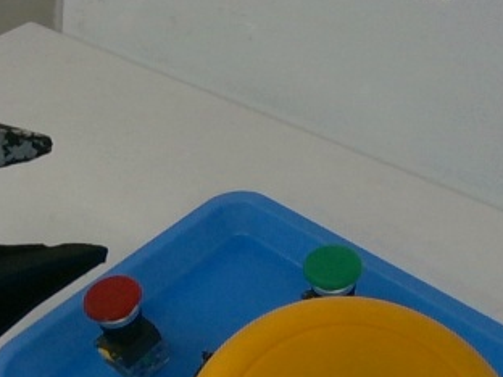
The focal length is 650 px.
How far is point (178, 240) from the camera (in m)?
0.511
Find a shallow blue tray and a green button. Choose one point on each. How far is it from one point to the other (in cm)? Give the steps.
Shallow blue tray: pixel (224, 266), depth ~ 52.3 cm
Green button: pixel (332, 269), depth ~ 40.5 cm
Offset in the image plane ~ 7.4 cm
Depth offset = 52.3 - 40.5 = 11.8 cm
Straight-line distance = sqrt(offset in the image plane**2 + depth offset**2) = sqrt(7.4**2 + 11.8**2) = 13.9 cm
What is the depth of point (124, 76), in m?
0.797
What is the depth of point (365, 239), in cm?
53.5
